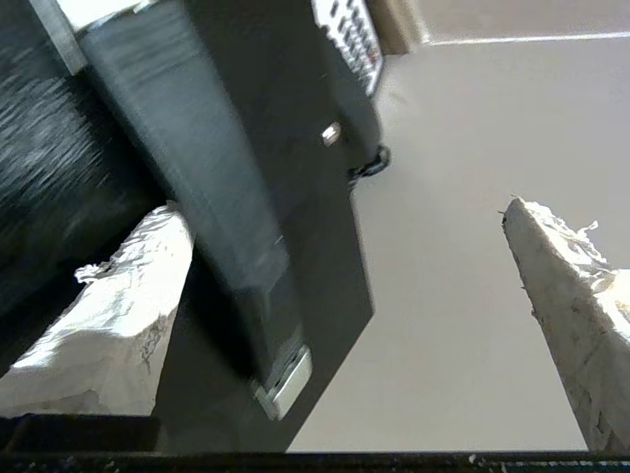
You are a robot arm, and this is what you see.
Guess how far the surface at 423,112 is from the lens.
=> Roughly 44.9 cm.
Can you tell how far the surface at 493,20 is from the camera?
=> Roughly 41.0 cm.
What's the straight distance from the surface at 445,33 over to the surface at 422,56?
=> Roughly 3.2 cm.
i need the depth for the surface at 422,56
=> Roughly 45.6 cm.
